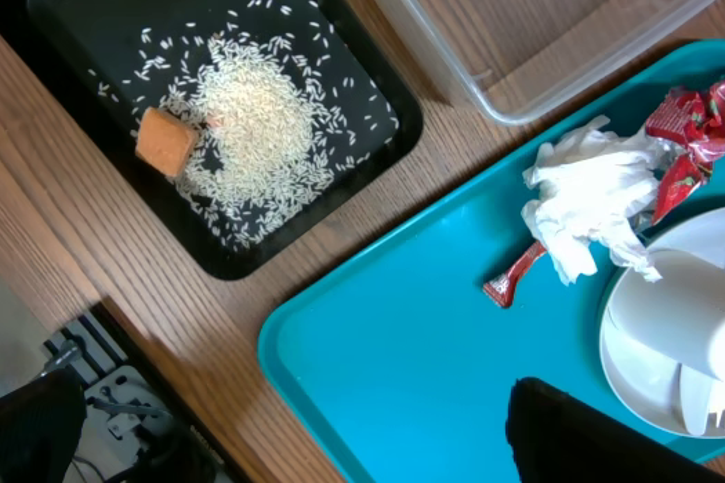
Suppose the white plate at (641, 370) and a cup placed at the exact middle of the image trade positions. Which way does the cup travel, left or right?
Right

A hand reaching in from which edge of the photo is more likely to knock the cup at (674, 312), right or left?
Right

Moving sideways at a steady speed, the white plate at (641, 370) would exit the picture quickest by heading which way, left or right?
Right

